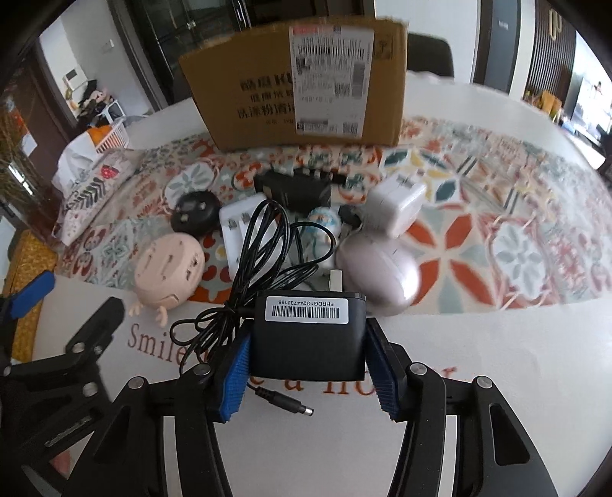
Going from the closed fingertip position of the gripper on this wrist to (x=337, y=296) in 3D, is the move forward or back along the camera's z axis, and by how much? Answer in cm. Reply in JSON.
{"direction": "back", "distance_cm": 2.5}

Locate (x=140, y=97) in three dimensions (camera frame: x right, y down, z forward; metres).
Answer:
(-1.267, -1.243, 1.082)

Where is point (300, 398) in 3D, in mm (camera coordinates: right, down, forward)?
(-6, 88, 136)

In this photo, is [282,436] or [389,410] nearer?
[389,410]

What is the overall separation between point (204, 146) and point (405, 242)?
0.32m

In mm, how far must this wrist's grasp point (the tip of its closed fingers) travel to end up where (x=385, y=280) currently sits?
53

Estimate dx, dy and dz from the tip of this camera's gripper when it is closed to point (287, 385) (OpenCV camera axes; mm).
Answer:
(-16, 45, 12)

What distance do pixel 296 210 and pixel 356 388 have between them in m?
0.15

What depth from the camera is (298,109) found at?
0.700 feet

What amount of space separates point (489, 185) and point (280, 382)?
28.4 cm

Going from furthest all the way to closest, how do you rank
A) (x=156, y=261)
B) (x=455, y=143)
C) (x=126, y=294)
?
1. (x=455, y=143)
2. (x=126, y=294)
3. (x=156, y=261)

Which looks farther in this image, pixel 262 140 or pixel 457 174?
pixel 262 140

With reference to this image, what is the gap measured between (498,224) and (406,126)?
0.599 feet

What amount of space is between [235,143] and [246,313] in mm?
244

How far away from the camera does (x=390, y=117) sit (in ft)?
0.67

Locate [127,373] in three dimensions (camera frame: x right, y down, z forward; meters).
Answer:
(-0.172, 0.104, 0.154)

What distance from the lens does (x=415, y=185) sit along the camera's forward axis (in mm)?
150

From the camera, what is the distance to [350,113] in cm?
20.9

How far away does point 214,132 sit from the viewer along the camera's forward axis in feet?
0.82

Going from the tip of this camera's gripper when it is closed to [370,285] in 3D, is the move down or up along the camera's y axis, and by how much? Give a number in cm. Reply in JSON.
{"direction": "up", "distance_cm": 2.3}

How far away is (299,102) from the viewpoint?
205 millimetres

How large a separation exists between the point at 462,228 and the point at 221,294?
216 mm

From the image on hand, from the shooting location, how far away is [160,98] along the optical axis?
1165 millimetres

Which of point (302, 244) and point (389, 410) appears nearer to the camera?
point (389, 410)

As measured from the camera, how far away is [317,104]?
0.674ft

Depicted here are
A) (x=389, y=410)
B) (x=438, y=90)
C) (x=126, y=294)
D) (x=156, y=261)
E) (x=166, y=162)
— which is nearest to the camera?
(x=389, y=410)

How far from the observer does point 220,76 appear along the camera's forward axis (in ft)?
0.58
